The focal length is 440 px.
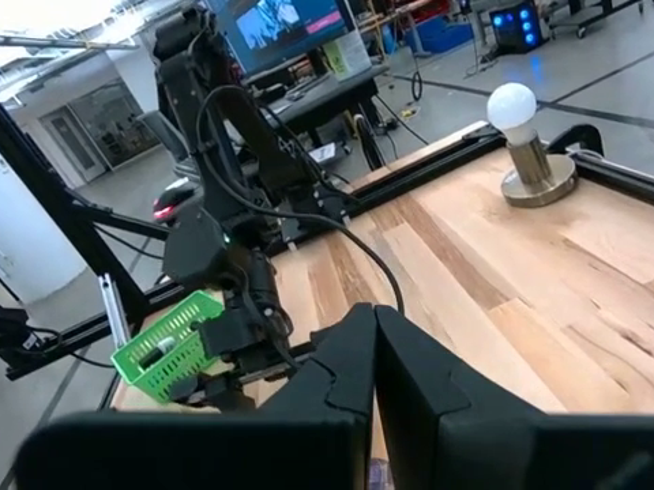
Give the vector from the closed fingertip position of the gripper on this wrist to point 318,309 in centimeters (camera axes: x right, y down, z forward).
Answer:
(-2.3, 6.9, 48.8)

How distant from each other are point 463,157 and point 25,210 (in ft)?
13.520

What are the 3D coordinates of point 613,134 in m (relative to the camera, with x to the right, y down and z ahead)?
(1.583, -0.612, 2.394)

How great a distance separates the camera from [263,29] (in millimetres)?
1241

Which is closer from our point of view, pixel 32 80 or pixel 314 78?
pixel 314 78

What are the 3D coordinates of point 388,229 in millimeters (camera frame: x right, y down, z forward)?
(99, -25, 704)

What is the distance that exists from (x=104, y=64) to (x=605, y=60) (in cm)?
478.3

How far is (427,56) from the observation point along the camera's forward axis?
5779mm

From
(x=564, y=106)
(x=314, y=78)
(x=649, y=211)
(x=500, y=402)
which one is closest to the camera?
(x=500, y=402)

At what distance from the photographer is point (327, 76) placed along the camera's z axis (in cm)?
136.1

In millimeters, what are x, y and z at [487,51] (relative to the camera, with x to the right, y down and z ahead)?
(1783, -2157, 4857)

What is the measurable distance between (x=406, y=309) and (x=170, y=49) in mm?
413

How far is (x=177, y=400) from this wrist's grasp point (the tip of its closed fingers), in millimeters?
364

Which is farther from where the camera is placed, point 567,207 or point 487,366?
point 567,207

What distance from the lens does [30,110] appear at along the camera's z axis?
464.9cm

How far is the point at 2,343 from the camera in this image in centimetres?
80.7

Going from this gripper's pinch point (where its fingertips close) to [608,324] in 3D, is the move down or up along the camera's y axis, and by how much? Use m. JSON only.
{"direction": "down", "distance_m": 0.051}

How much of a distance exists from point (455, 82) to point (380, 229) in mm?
4393

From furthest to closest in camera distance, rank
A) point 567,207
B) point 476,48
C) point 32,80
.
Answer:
point 476,48 > point 32,80 > point 567,207

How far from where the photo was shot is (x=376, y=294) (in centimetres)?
56.9

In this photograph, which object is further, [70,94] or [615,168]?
[70,94]

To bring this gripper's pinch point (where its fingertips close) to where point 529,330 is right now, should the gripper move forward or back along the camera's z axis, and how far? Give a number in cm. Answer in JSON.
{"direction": "forward", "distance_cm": 30.3}

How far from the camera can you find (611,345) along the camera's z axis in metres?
0.361

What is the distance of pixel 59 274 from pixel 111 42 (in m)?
2.532

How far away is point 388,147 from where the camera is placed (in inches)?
139.62

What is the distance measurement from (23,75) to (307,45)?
4.731 meters

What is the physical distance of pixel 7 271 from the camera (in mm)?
3847
